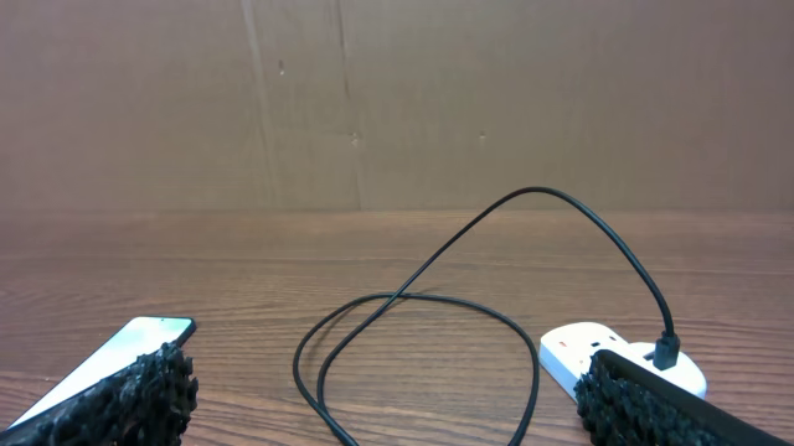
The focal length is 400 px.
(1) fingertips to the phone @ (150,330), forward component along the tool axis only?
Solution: 24.8 centimeters along the approach axis.
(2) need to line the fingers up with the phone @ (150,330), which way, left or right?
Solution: Left!
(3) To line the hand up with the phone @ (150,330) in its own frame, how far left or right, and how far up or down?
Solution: Move the gripper 24.7 centimeters to the left and 19.6 centimeters down.
